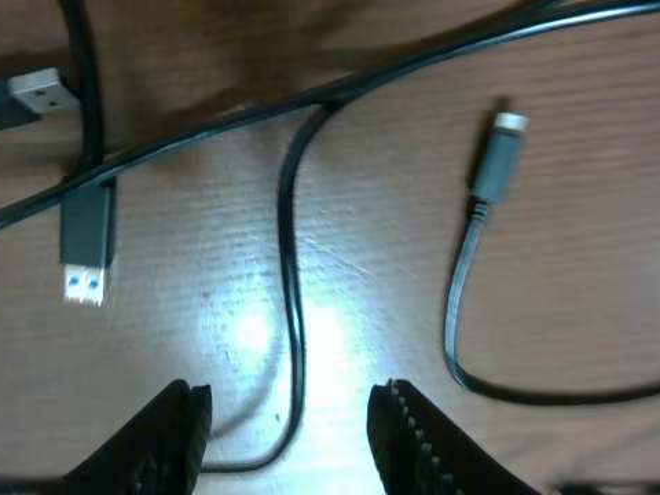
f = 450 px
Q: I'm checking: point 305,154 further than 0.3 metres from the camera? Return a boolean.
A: false
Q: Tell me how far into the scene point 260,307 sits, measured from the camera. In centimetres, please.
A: 15.8
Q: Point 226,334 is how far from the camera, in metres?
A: 0.160
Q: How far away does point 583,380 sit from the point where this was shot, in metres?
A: 0.200
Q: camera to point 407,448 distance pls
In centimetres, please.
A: 8.0
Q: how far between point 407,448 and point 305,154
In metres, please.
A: 0.091
